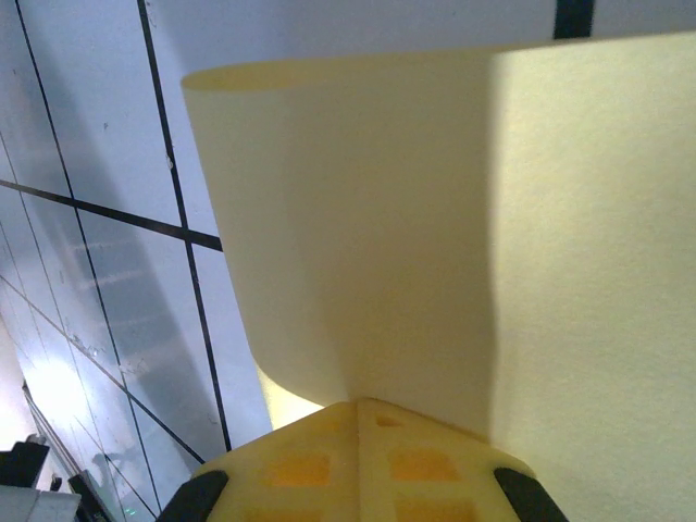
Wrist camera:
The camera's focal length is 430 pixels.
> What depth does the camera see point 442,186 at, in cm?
6.0 centimetres
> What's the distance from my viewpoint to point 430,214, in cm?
6.3 centimetres
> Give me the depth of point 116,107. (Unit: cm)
13.1 centimetres
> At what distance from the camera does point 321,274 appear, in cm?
8.3 centimetres
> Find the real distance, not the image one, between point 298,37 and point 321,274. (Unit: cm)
4.2 centimetres
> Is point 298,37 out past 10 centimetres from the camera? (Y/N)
N
